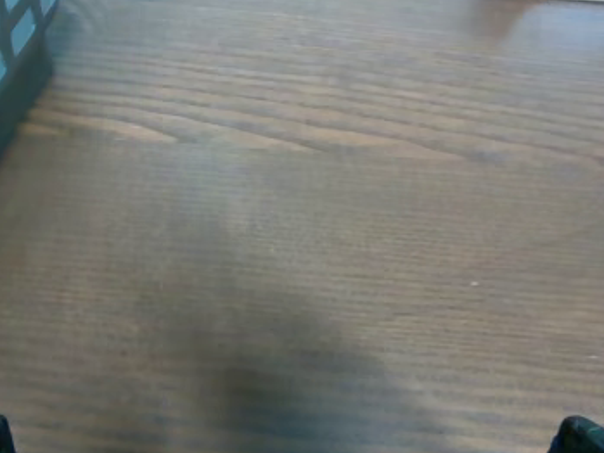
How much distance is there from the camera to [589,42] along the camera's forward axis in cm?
41.4

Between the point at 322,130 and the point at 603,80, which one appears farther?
the point at 603,80

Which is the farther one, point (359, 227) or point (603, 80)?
point (603, 80)

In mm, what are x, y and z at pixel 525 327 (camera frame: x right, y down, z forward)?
(98, 45, 250)

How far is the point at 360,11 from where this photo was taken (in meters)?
0.405

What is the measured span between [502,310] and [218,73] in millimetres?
210

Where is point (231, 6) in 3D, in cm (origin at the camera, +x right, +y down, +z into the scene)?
(-4.9, -15.2, 39.1)

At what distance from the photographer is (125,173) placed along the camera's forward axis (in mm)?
280

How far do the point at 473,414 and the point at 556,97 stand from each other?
0.232 meters

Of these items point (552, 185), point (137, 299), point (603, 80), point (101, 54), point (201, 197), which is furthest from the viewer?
point (603, 80)

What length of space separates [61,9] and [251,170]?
18.9 cm

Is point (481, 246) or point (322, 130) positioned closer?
point (481, 246)

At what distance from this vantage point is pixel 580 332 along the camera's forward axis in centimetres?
25.2

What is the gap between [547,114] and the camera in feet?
1.155

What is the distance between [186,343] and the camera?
0.225 m

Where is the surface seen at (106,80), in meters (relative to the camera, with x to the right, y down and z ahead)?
(-0.114, -0.085, 0.324)

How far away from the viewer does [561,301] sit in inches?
10.32

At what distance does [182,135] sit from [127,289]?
0.100m

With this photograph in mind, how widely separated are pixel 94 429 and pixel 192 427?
36 millimetres

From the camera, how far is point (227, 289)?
0.244m

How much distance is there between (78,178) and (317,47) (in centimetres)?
18.0

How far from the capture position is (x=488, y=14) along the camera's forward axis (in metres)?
0.424

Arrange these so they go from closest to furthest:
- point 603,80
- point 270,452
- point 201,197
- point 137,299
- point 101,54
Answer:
point 270,452 < point 137,299 < point 201,197 < point 101,54 < point 603,80
